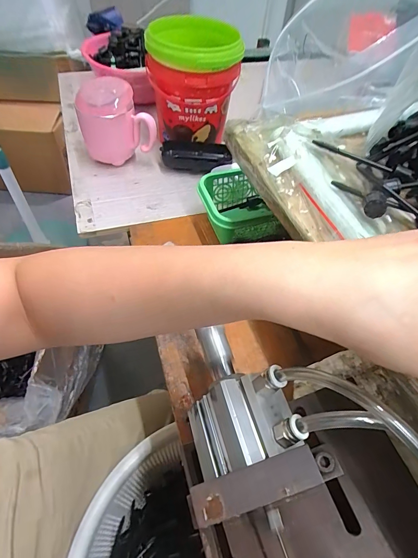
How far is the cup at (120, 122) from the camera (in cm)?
48.1
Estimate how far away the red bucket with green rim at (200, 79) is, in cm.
51.0
